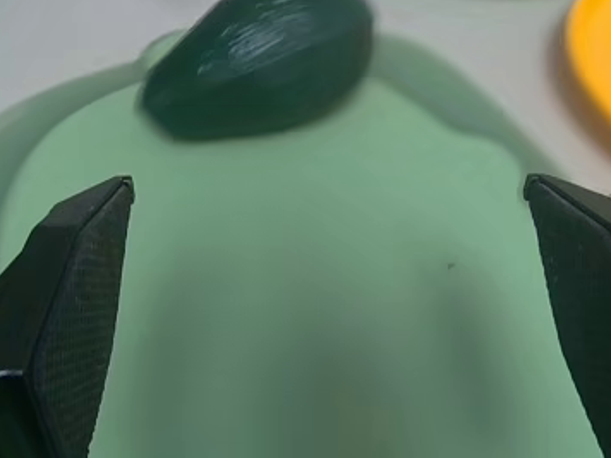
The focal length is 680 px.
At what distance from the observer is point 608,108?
250 millimetres

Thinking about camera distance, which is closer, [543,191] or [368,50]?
[543,191]

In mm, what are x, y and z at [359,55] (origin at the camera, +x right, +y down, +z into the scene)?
(20, -66, 252)

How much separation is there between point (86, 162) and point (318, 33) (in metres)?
0.10

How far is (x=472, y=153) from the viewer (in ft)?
0.82

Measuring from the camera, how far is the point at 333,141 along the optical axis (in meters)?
0.26

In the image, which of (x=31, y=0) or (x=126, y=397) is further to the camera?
(x=31, y=0)

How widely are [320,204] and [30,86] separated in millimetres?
139

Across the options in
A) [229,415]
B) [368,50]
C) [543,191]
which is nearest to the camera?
[543,191]

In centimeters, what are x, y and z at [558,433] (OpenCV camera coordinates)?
(6.5, 5.2, 18.4)

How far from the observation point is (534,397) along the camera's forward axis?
0.19 meters

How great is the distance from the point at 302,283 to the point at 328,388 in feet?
0.12

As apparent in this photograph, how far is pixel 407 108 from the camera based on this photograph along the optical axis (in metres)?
0.27

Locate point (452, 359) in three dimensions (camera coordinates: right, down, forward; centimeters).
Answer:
(4.1, 3.6, 19.7)

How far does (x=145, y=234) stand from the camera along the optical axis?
224mm

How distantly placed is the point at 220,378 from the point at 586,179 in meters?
0.15

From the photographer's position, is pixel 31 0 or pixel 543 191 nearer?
pixel 543 191

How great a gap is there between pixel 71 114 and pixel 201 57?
0.212 feet

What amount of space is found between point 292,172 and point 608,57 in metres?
0.14

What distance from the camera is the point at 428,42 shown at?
30.0cm

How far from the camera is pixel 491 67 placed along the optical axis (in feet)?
0.94

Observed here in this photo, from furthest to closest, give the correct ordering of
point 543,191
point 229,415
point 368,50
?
point 368,50
point 229,415
point 543,191

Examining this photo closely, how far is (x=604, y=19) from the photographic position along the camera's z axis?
28.3cm
